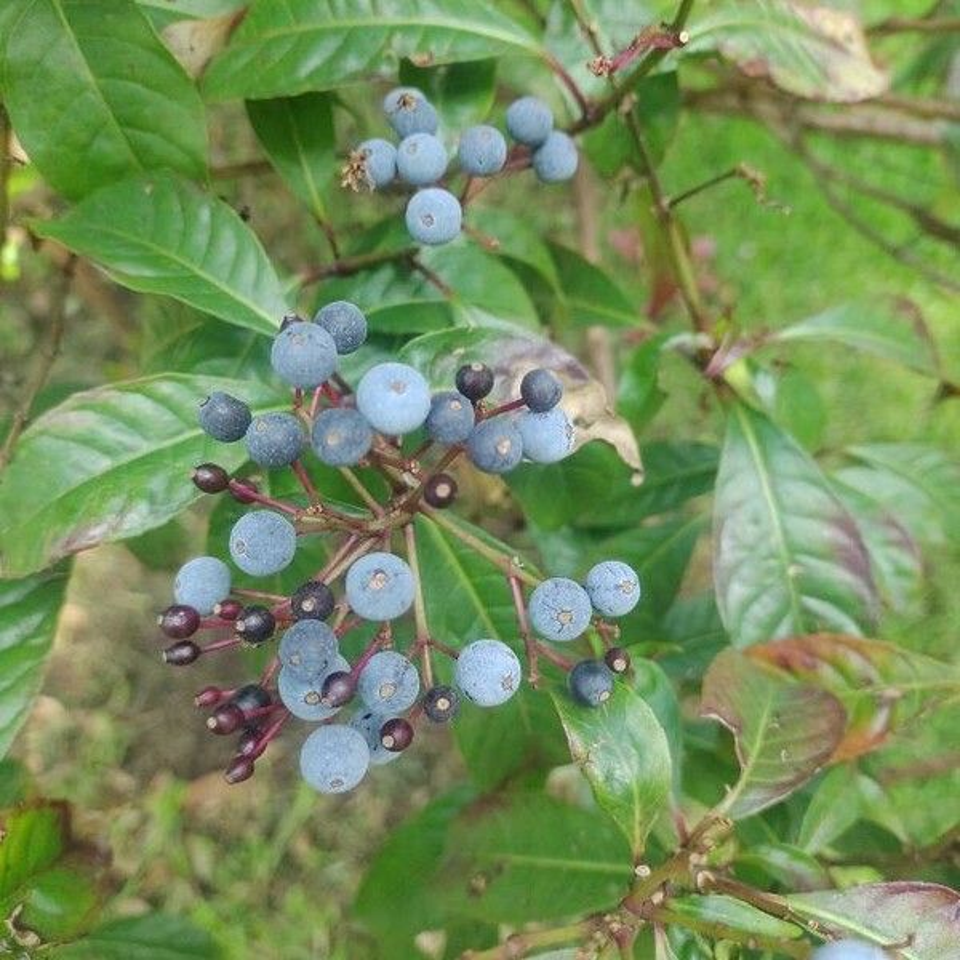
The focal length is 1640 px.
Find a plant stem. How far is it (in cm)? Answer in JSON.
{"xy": [420, 608], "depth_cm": 24.6}
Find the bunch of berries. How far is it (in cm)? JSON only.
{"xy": [370, 562], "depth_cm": 22.7}
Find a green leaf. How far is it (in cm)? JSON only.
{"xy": [484, 616], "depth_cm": 27.2}
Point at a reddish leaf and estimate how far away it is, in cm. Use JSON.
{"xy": [770, 728], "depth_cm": 26.0}
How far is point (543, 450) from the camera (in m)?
0.238
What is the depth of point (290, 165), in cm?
29.6
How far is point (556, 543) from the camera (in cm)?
33.9
